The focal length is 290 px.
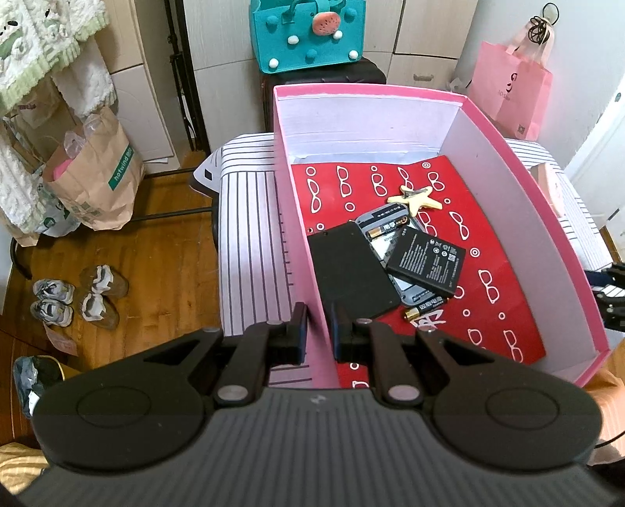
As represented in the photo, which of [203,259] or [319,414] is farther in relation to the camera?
[203,259]

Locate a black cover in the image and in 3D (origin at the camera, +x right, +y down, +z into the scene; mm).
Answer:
(352, 269), at (30, 23, 237)

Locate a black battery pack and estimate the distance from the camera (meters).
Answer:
(425, 259), 0.238 meters

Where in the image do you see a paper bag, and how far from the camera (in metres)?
(98,175), 0.682 metres

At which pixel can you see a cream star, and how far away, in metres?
(415, 197), 0.281 metres

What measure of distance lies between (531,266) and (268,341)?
0.789ft

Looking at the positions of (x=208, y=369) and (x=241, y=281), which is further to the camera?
(x=241, y=281)

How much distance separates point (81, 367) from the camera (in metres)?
0.709

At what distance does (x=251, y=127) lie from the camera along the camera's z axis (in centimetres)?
99.4

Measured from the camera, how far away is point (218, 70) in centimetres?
76.8

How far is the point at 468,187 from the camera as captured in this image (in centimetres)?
29.0

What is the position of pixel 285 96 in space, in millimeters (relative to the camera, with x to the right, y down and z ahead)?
(-26, -127, 234)

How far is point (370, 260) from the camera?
24.3 centimetres

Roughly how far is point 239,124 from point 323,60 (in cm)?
40.7

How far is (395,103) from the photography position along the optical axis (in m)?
0.260

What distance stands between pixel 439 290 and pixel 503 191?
119mm

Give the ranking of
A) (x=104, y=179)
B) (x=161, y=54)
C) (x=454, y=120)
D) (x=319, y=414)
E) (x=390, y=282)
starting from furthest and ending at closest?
(x=161, y=54) → (x=104, y=179) → (x=454, y=120) → (x=390, y=282) → (x=319, y=414)

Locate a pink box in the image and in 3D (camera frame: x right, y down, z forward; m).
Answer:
(547, 219), at (0.193, -0.018, 0.188)

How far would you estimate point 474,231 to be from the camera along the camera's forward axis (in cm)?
26.3

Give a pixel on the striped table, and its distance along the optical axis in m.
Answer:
(249, 242), 0.265 m

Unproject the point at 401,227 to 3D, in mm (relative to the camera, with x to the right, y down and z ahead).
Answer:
(79, -12, 262)

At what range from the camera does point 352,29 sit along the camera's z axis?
0.635m

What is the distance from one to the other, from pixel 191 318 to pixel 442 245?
0.835 meters
